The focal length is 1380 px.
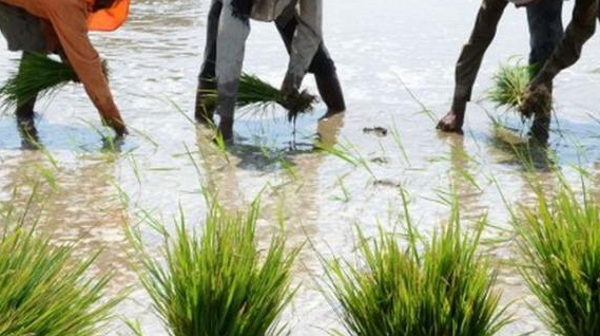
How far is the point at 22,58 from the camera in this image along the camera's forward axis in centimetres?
635

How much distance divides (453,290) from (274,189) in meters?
2.24

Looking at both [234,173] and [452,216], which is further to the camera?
[234,173]

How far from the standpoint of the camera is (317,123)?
6.61m

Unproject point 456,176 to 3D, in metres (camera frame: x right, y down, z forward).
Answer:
(0.64, 0.04, 5.68)

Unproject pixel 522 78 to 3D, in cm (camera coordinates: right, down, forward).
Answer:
(103, -41, 645)

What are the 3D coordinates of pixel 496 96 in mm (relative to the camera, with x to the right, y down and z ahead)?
(934, -339, 6617)

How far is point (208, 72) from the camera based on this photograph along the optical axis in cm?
652

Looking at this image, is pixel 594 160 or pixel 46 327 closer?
pixel 46 327

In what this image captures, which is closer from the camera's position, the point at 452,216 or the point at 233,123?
the point at 452,216

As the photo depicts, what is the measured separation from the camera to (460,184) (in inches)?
219

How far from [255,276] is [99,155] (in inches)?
106

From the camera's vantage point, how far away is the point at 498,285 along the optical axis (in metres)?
4.35

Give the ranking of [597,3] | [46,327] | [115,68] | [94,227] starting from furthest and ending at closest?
[115,68]
[597,3]
[94,227]
[46,327]

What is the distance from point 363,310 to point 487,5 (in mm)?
2833

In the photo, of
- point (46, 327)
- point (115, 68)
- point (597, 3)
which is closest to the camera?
point (46, 327)

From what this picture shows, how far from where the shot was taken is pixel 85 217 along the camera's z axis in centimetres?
510

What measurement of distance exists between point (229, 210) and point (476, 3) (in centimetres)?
514

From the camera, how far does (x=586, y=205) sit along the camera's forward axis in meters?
3.60

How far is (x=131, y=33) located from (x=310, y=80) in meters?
1.56

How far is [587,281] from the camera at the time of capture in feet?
11.2

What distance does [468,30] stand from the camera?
8.94m

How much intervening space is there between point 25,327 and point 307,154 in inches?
119
